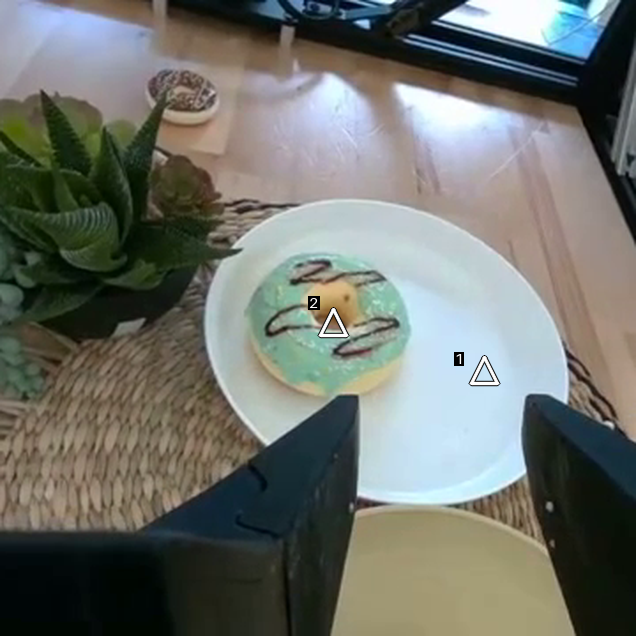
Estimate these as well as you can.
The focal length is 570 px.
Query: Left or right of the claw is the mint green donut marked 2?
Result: left
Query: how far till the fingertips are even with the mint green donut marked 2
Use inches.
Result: 7.2
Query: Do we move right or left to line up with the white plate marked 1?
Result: right
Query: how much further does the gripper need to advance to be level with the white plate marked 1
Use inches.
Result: 8.2
